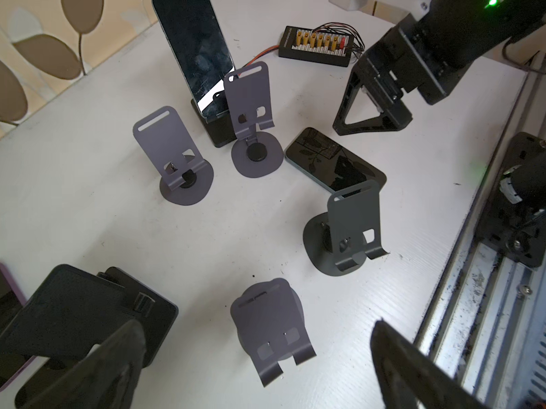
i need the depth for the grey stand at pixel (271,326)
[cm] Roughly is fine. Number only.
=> 21
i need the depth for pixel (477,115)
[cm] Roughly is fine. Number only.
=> 40
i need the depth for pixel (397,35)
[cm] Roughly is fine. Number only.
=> 19
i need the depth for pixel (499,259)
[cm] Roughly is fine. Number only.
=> 31
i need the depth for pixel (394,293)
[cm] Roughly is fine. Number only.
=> 29
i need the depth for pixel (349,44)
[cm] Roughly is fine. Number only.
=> 45
